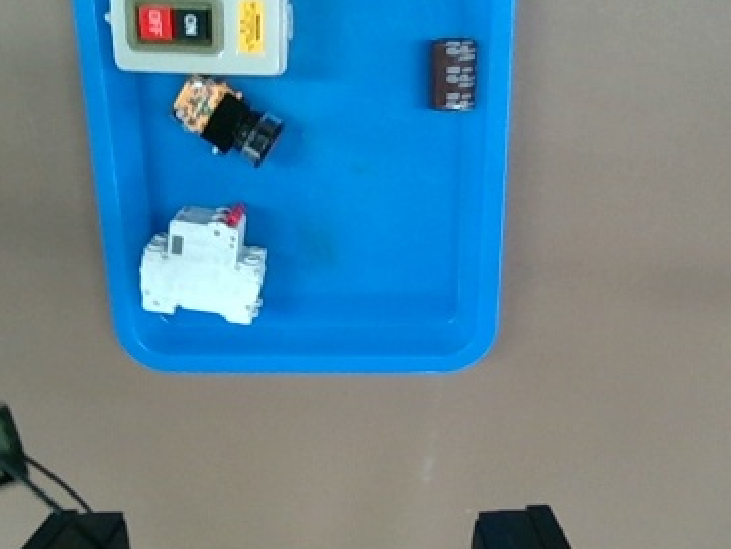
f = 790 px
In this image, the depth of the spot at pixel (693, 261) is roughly 54.7 centimeters.
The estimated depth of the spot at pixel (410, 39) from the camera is 49.1 centimeters.
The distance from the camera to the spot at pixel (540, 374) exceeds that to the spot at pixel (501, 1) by 12.3 centimeters.
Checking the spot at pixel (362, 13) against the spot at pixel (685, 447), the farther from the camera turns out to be the spot at pixel (685, 447).
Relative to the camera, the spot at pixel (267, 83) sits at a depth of 50.3 centimeters.
